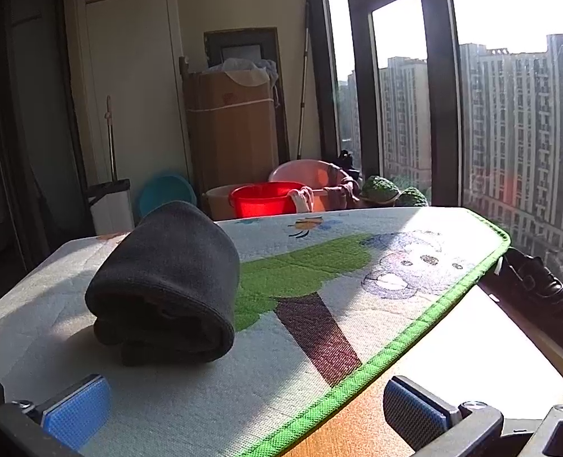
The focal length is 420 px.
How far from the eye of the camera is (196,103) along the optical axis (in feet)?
7.016

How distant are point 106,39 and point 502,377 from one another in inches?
100.07

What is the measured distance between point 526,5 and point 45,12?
233.4cm

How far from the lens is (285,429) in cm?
21.7

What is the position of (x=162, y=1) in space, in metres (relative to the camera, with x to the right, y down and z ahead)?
(-0.658, -1.358, 2.158)

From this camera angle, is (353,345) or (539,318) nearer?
(353,345)

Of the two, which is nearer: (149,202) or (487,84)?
(487,84)

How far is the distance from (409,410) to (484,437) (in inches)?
1.41

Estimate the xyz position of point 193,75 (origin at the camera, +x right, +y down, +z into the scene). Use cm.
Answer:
(-45.5, -83.2, 213.0)

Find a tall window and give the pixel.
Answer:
[552,149]

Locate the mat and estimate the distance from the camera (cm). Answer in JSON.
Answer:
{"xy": [298, 301], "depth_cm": 36.8}

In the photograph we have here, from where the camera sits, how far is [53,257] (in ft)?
1.811

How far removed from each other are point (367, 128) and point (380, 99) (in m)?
0.157

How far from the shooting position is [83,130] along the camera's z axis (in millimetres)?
2256

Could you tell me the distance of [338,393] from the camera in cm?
24.7

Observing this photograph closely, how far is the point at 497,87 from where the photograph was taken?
1.059 meters

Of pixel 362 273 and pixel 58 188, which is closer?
pixel 362 273

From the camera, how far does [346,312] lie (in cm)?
34.3

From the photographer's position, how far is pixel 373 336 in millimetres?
306

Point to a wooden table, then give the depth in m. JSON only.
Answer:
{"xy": [340, 451], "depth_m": 0.197}
